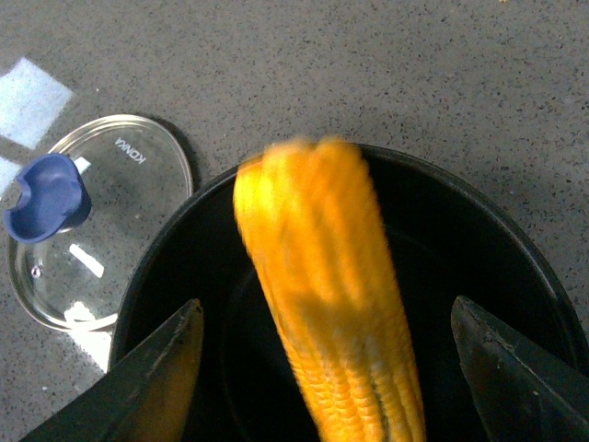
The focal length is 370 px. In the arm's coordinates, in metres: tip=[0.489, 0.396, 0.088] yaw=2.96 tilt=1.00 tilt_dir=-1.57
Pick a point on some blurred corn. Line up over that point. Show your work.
Blurred corn: pixel (332, 312)
Going straight down, the gripper lands at: (339, 326)
Error right in the picture ~ -0.002 m
Error up in the picture ~ 0.004 m
Picture right, in the arm's axes = (cos(yaw), sin(yaw)) = (cos(2.96), sin(2.96)) = (-0.984, 0.181)
Picture up, in the arm's axes = (-sin(yaw), cos(yaw)) = (-0.181, -0.984)
Move = error right * picture right + error up * picture up = -0.002 * (-0.984, 0.181) + 0.004 * (-0.181, -0.984) = (0.001, -0.004) m
Goal = tip + move = (0.489, 0.396) + (0.001, -0.004) = (0.490, 0.392) m
Length of the move = sqrt(0.001**2 + (-0.004)**2) = 0.004 m
Lined up before moving (within 0.02 m)? 0.004 < 0.02, so yes
